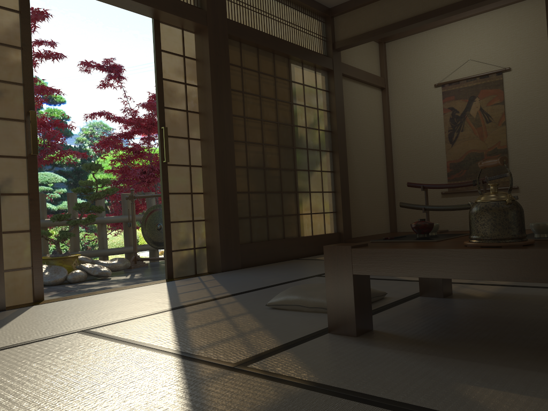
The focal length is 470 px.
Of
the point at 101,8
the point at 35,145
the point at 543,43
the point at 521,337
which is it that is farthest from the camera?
the point at 101,8

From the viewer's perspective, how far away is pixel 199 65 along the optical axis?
14.4ft

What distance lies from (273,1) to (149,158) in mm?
3663

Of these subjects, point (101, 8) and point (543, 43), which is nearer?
point (543, 43)

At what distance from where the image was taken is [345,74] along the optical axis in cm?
607

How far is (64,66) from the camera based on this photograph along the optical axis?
31.8 ft

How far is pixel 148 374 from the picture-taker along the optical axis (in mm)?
1518

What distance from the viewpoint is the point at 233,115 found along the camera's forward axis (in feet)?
15.1

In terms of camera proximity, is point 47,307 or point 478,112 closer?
point 47,307

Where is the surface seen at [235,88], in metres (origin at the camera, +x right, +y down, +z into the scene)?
(-0.38, -1.15, 4.65)

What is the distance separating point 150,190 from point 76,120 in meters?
3.09

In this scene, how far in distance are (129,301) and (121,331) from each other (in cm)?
85

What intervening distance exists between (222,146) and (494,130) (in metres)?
3.65

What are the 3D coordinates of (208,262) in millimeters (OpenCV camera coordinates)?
(-602, 524, 4362)

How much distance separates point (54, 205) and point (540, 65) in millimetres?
8611

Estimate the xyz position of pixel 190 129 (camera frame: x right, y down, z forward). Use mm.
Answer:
(-764, -696, 4331)

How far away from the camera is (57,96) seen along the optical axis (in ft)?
31.5

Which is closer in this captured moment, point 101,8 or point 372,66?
point 372,66

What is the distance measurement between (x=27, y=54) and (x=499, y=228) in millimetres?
3180

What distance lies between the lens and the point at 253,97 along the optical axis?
4.85 meters

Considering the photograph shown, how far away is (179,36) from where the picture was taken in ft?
14.1

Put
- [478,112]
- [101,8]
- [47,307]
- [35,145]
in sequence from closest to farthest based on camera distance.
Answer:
[47,307], [35,145], [478,112], [101,8]

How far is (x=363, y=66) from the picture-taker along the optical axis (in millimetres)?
6559
